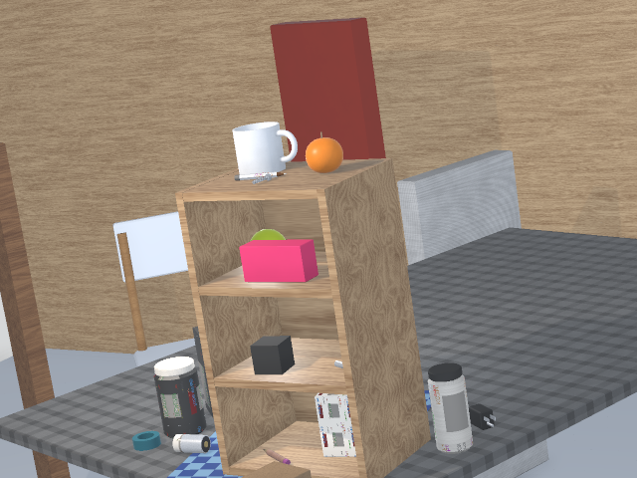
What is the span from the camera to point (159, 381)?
275.1 cm

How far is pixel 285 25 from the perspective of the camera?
4204 mm

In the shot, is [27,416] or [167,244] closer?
[27,416]

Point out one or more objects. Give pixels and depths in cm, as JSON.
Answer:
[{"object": "block", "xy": [279, 261], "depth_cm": 241.5}, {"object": "mug", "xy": [262, 147], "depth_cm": 248.3}]

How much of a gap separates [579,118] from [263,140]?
93.75 inches

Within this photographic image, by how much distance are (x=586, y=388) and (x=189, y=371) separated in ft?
2.415

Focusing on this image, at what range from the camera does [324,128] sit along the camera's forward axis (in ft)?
13.741

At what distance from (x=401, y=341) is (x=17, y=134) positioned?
3876 millimetres

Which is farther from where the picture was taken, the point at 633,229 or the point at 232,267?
the point at 633,229

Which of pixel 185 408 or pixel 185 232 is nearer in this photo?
pixel 185 232

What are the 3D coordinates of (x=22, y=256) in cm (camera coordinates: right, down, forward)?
(-80.0, 4.7, 398.4)

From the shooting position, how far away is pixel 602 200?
469.9 centimetres

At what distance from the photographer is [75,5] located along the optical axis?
18.714 ft

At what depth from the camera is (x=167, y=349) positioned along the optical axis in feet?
14.323

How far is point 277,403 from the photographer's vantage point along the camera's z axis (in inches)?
105.22

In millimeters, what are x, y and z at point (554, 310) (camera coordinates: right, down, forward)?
(517, 156, 3224)

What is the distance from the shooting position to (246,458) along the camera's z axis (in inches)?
101.42

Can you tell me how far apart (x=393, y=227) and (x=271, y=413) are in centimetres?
43.7
